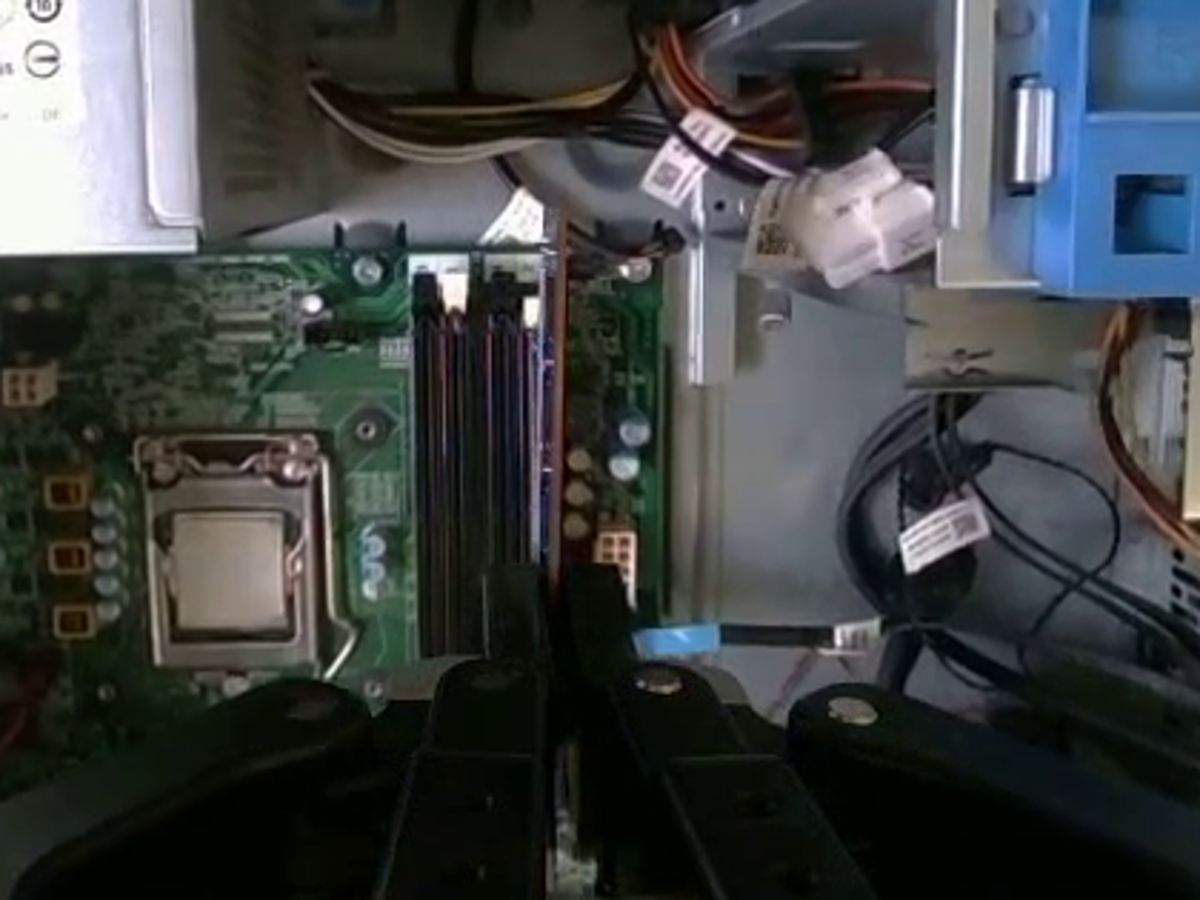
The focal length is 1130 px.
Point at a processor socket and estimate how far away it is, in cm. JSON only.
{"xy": [244, 567], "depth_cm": 31.0}
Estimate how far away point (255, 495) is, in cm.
30.9
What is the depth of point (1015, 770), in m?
0.096
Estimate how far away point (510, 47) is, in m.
0.308
